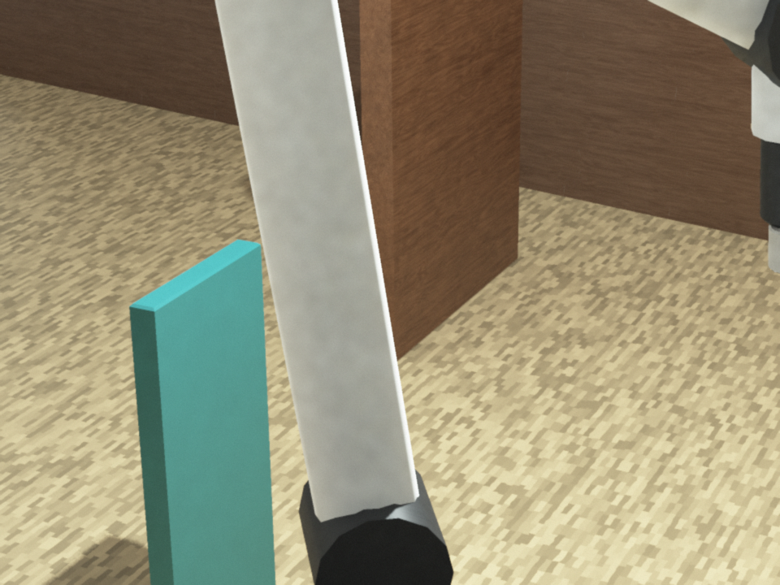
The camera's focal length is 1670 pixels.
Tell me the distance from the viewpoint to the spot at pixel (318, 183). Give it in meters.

0.94 m

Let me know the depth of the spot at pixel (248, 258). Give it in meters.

2.62 m

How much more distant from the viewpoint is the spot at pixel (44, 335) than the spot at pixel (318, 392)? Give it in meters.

3.02 m

